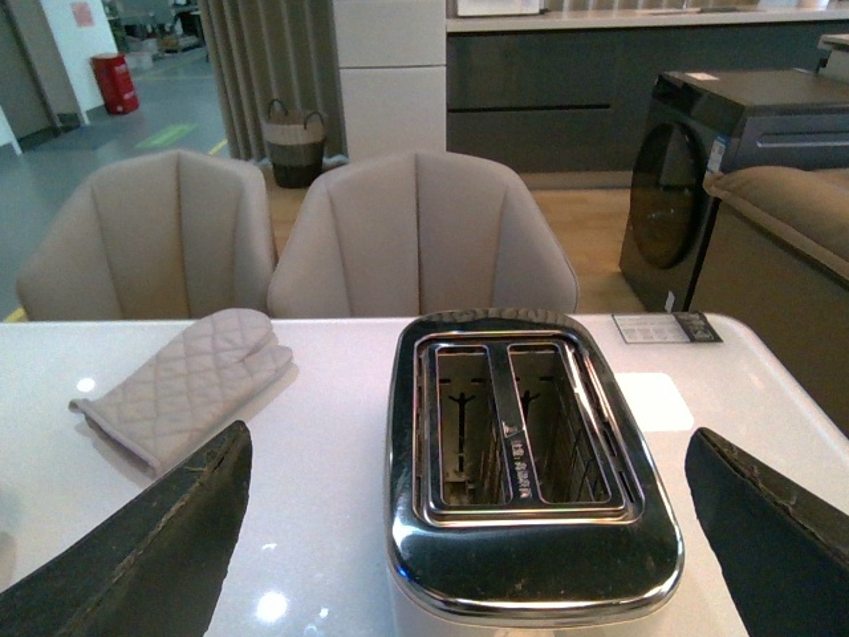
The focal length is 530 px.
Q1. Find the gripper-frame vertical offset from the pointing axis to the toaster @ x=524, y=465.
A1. down 15.0 cm

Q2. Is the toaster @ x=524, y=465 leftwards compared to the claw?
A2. no

